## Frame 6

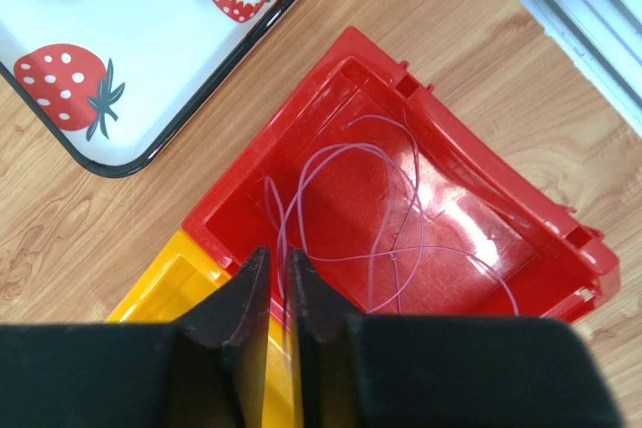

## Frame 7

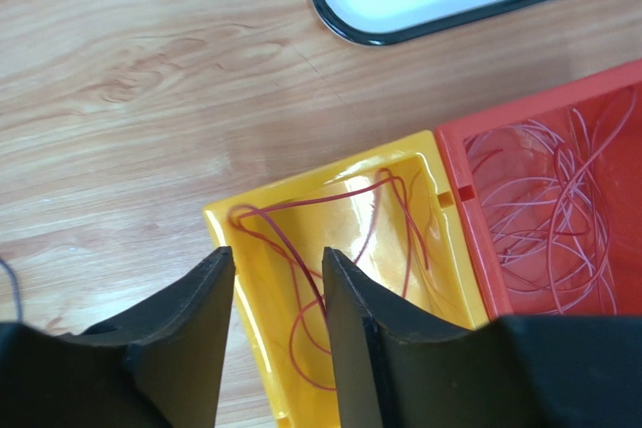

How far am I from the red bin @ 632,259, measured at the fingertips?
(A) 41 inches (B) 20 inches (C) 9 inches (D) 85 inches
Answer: (C)
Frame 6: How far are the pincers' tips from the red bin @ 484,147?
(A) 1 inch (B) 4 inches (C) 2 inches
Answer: (B)
